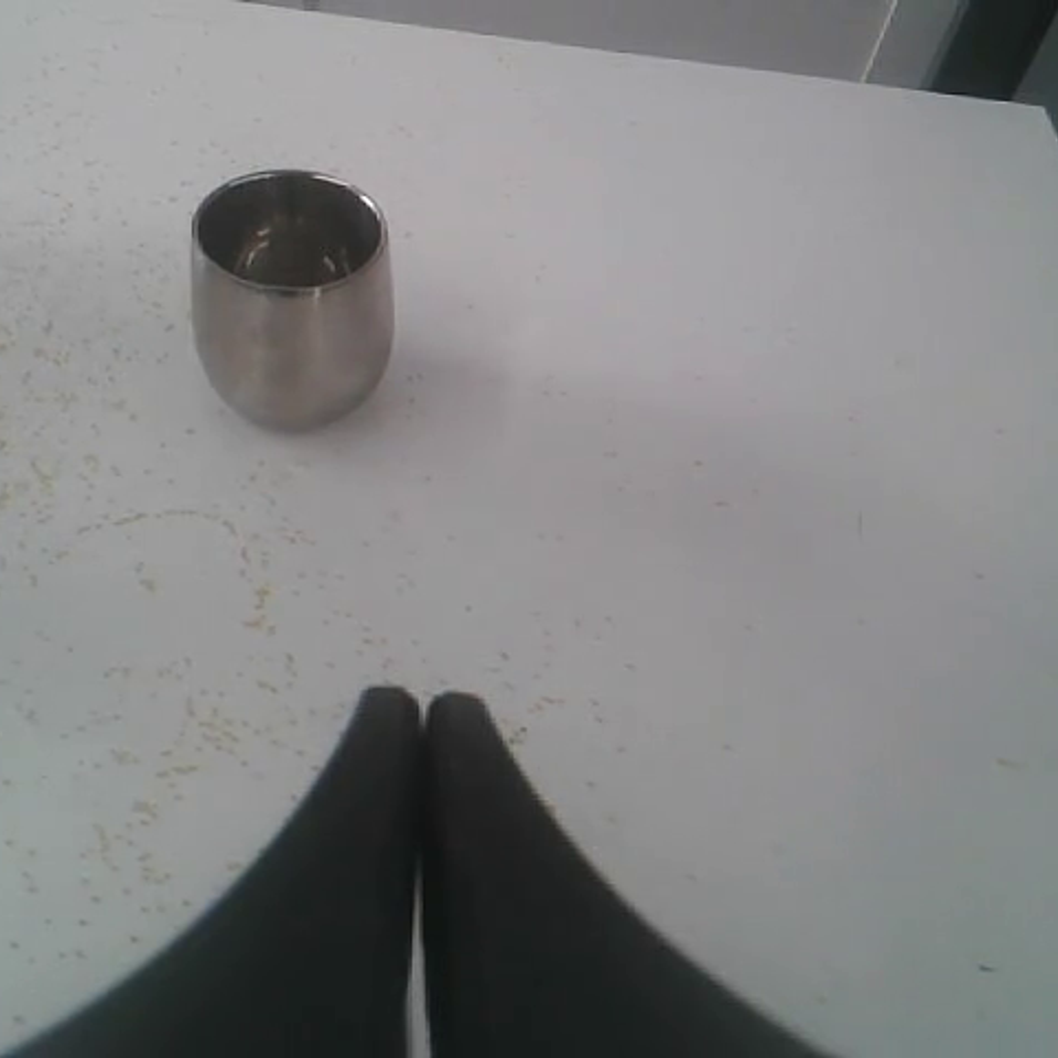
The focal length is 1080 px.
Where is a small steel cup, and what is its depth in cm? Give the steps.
Pixel: (289, 263)
Opposite edges: (293, 170), (293, 428)
Size in pixels = 428 - 170 = 258 px
True size ≈ 9.3 cm
Depth = focal length × true size / size in pixels = 1080 × 9.3 / 258 = 38.9 cm
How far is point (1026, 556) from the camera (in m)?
0.40
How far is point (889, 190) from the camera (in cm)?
53.4
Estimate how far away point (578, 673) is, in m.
0.35
